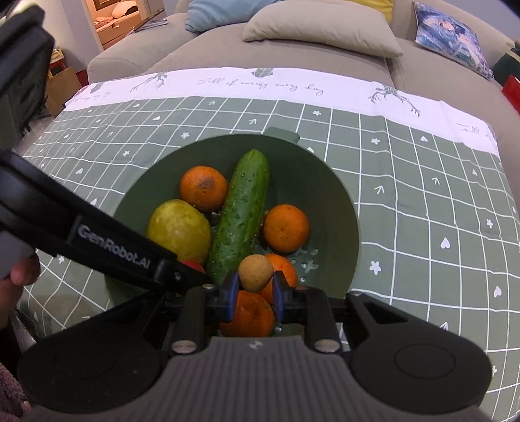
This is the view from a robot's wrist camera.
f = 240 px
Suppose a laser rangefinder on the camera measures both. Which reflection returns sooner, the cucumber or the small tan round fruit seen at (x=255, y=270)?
the small tan round fruit

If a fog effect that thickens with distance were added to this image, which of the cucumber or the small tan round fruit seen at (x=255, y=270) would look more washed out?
the cucumber

